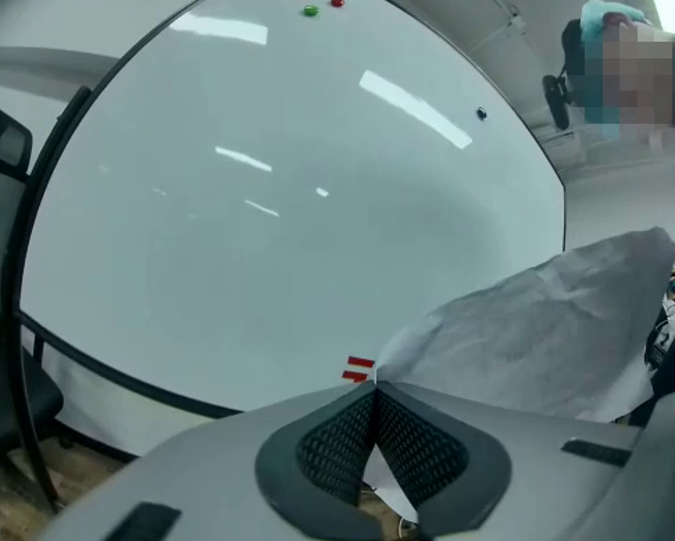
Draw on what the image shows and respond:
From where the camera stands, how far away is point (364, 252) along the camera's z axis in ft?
0.922

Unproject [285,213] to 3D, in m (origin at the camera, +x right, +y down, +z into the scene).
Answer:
(-0.064, -0.069, 0.252)

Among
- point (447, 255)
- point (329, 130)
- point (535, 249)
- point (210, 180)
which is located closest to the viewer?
point (210, 180)

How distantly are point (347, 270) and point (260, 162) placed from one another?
17.6 centimetres

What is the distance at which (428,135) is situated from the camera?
314mm

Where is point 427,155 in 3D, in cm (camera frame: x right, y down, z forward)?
(14.7, -20.0, 31.2)

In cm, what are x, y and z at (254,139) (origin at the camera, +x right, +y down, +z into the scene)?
(-10.8, -16.3, 23.9)

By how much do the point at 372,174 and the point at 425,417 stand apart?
294mm

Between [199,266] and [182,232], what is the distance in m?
0.043

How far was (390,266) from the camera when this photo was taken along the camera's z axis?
0.292 metres

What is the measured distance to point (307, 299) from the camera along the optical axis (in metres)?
0.260

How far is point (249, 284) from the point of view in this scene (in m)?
0.240

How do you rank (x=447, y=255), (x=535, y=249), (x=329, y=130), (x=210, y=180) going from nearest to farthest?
(x=210, y=180), (x=329, y=130), (x=447, y=255), (x=535, y=249)

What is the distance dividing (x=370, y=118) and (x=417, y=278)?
26.1 cm

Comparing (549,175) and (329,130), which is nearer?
(329,130)

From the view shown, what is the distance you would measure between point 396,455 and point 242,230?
249mm

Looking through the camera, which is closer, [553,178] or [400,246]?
[400,246]

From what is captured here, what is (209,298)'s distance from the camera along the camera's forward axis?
0.745 ft

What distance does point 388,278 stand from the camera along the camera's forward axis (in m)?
0.291

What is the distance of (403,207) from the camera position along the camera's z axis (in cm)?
29.8

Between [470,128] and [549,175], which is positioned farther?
[549,175]

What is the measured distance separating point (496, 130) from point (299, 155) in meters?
0.502

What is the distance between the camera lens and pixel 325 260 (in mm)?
266
